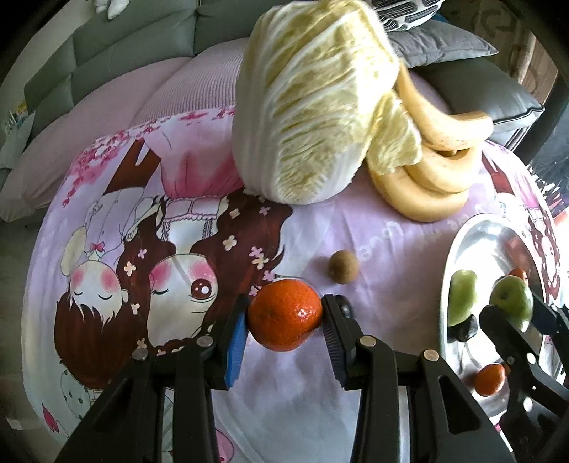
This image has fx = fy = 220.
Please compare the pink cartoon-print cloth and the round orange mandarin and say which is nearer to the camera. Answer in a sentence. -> Of the pink cartoon-print cloth and the round orange mandarin, the lower depth value goes to the round orange mandarin.
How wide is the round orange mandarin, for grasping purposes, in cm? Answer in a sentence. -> The true width of the round orange mandarin is 4.0 cm.
